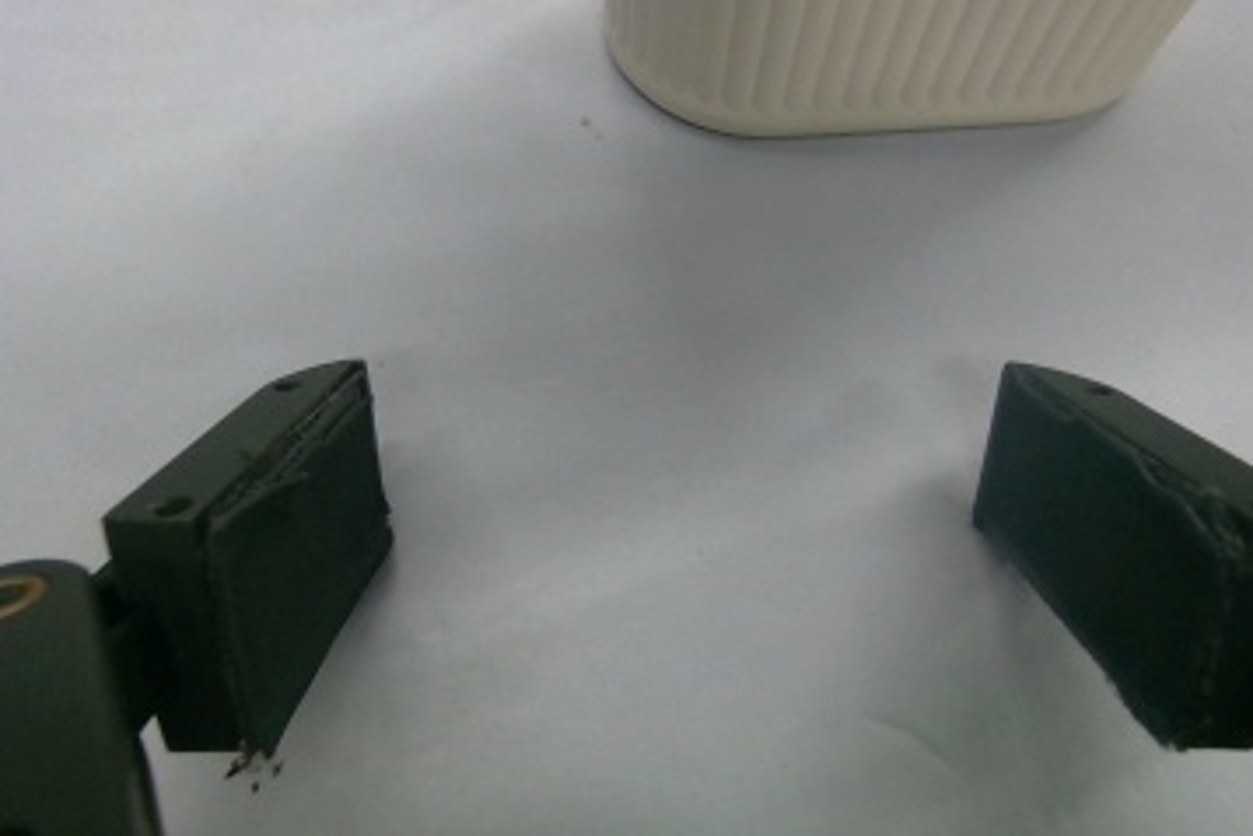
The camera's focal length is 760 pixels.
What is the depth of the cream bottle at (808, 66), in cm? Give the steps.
True span ≈ 8.9 cm
Endpoints: (621, 66), (1142, 66)
Span in pixels = 1142 - 621 = 521 px
Depth = focal length × true span / span in pixels = 760 × 8.9 / 521 = 13.0 cm
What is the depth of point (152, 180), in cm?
12.6
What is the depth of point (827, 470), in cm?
10.6
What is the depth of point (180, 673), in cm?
6.4
